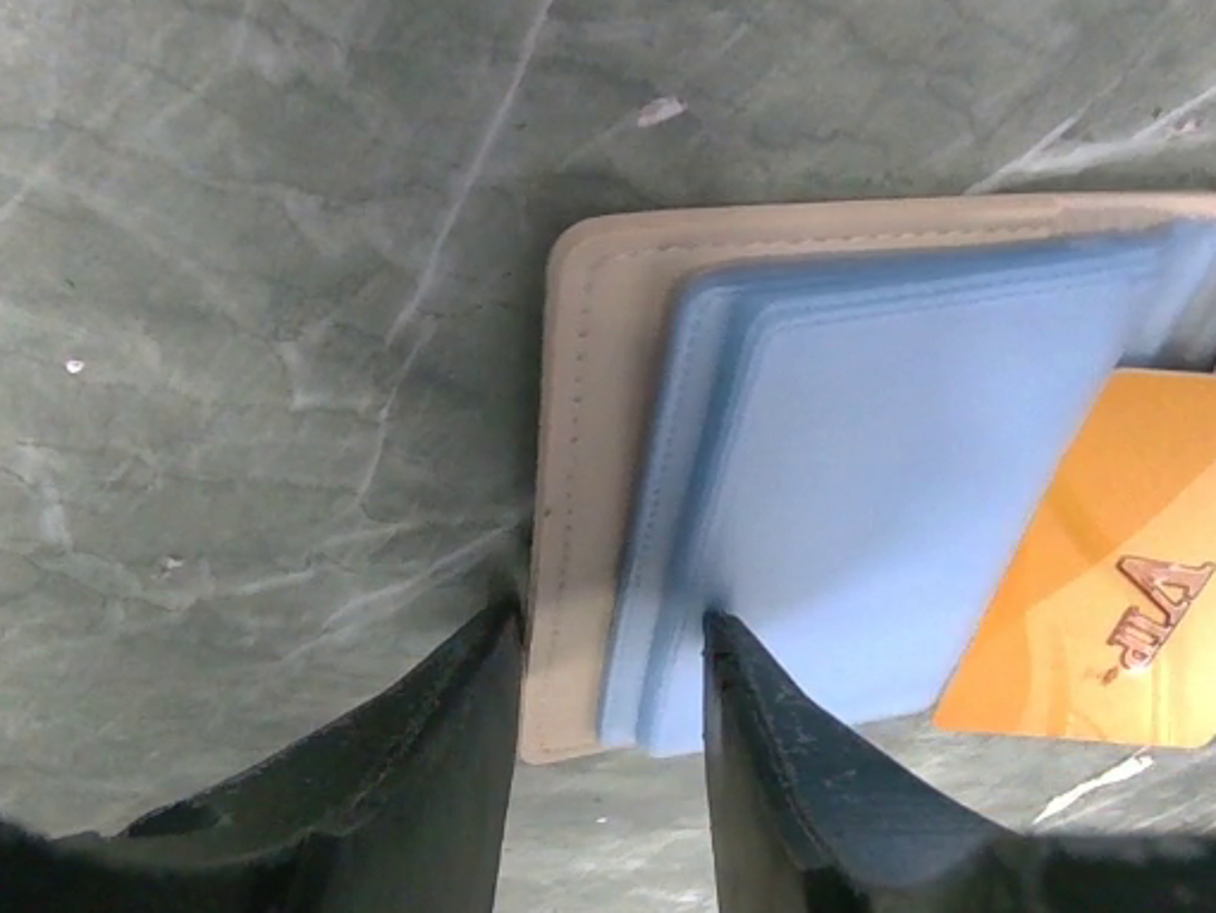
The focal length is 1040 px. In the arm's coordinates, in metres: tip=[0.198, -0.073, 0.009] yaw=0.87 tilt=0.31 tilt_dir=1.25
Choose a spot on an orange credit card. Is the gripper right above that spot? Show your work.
Orange credit card: pixel (1195, 574)
Spot straight below the gripper: (609, 629)
Gap right in the image ≈ 0.091 m
Gap up in the image ≈ -0.002 m
Image right, in the arm's axes = (cos(yaw), sin(yaw)) = (cos(0.87), sin(0.87)) = (0.645, 0.764)
Image up, in the arm's axes = (-sin(yaw), cos(yaw)) = (-0.764, 0.645)
Move = gap right × image right + gap up × image up = 0.091 × (0.645, 0.764) + (-0.002) × (-0.764, 0.645) = (0.060, 0.068) m
Target = tip + move = (0.198, -0.073) + (0.060, 0.068) = (0.258, -0.005) m
Length of the move = √(0.060² + 0.068²) = 0.091 m
Lined up (within 0.02 m)? 0.091 ≥ 0.02, so no
